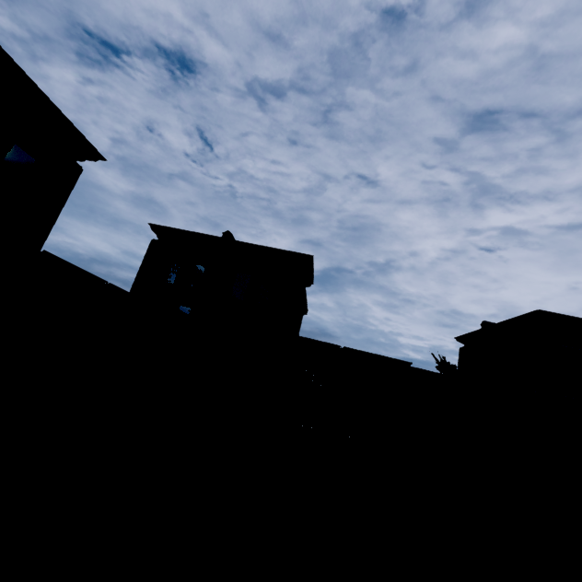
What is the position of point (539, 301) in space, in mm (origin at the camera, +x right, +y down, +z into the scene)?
(64907, 2614, 77685)

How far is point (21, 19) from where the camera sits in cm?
7138

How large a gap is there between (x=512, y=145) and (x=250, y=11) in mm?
78777

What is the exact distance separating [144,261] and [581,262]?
98.8m

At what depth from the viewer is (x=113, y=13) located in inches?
2985

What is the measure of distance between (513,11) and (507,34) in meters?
4.44

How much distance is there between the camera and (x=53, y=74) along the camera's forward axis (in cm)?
7639

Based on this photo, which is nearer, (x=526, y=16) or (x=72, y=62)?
(x=526, y=16)

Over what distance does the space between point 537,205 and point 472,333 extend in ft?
247

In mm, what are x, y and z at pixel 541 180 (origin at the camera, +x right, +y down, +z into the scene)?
(64809, -29017, 77028)

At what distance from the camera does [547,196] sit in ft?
252

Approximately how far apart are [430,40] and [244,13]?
165ft

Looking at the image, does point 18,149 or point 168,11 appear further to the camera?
point 168,11

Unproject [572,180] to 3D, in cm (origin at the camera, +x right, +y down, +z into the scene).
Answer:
(7039, -2800, 7437)

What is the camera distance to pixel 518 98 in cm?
7563

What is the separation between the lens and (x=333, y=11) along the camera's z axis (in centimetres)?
7920

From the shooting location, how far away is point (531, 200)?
78.1 m

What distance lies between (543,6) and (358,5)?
43.1 meters

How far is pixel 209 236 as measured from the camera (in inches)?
788

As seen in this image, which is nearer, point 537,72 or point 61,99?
point 537,72

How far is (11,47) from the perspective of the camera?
7210 cm
